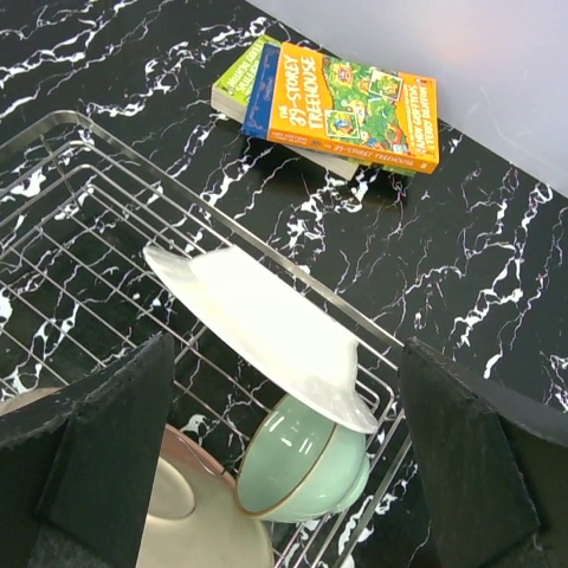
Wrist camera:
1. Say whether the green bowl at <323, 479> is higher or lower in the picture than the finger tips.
lower
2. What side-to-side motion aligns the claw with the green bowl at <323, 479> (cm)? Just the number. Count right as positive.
2.6
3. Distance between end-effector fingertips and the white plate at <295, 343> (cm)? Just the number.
12.3
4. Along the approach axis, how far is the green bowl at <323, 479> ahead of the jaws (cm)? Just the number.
1.8
